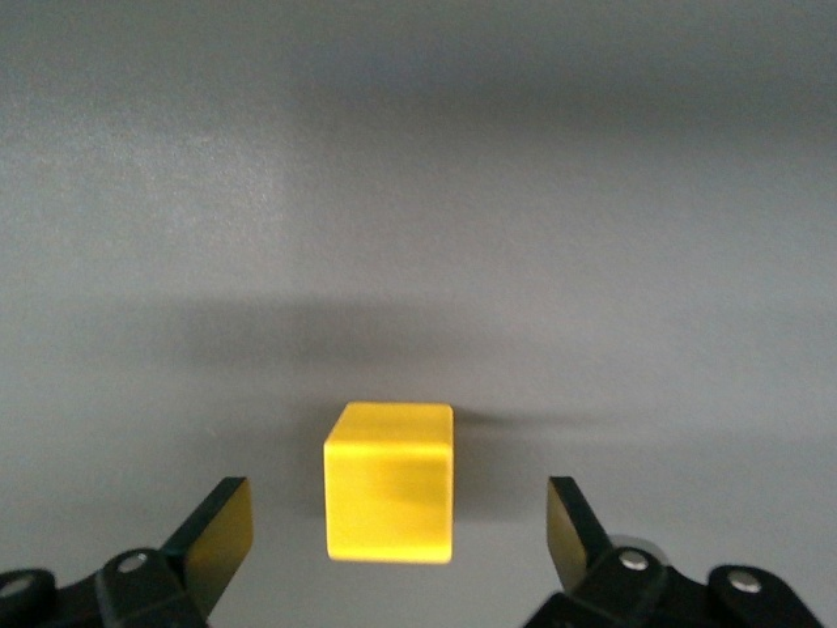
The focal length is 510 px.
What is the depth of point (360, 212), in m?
0.225
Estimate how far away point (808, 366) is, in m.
0.229
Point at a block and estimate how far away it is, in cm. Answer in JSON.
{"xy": [387, 452], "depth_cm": 18.7}
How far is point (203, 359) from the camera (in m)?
0.238
